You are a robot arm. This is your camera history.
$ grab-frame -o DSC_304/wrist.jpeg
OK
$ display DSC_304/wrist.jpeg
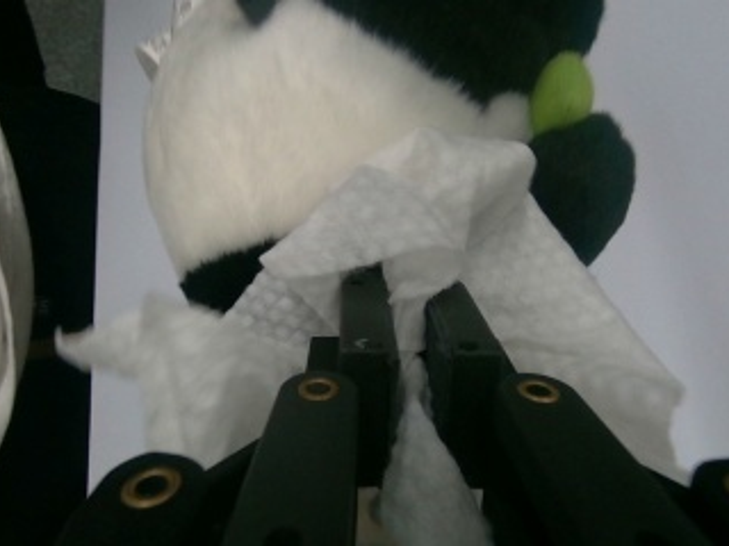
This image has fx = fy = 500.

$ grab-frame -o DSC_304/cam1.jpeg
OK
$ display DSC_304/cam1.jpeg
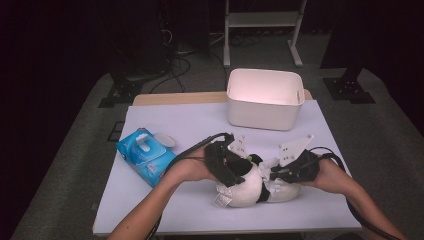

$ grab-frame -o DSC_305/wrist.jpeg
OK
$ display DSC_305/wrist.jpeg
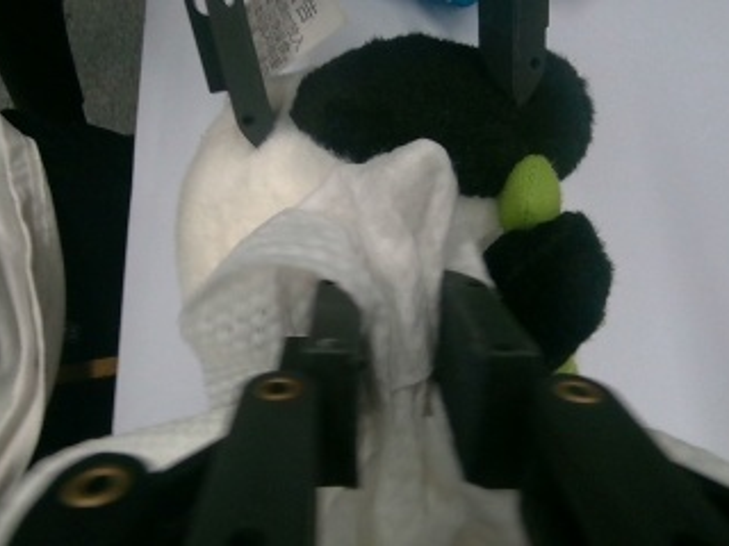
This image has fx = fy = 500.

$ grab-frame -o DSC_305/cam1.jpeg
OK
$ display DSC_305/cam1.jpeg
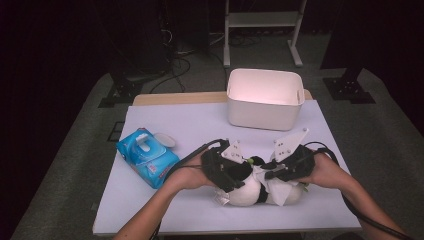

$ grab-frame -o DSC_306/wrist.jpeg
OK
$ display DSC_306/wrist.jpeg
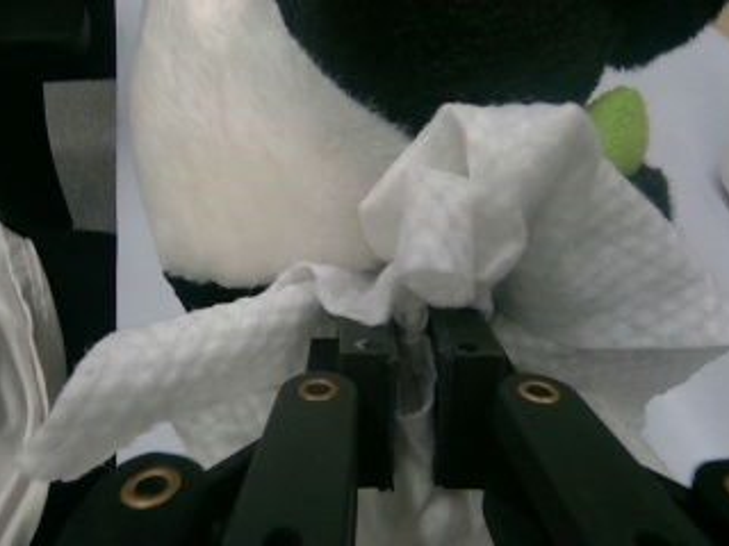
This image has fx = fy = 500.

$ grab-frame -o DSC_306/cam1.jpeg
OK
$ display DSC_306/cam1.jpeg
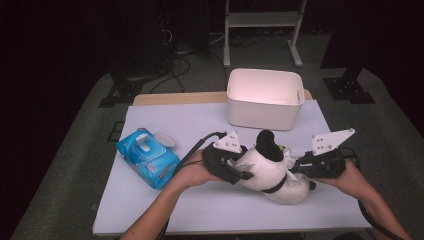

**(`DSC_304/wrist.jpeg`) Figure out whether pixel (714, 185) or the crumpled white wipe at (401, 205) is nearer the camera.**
The crumpled white wipe at (401, 205)

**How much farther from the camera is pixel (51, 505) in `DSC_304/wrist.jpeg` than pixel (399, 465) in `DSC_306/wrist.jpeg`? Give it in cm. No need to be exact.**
19cm

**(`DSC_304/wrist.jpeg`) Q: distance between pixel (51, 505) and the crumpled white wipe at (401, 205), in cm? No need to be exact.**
30cm

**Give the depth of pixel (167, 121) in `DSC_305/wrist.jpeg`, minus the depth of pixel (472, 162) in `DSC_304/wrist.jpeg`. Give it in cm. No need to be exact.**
19cm

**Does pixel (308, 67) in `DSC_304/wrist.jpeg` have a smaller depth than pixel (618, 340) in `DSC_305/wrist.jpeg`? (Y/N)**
Y

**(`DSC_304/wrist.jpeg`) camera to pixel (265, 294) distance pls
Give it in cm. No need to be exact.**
9cm

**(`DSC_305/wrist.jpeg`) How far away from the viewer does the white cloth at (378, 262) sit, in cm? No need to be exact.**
9cm

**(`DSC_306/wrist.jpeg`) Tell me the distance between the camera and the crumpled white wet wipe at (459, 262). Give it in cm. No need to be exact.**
8cm

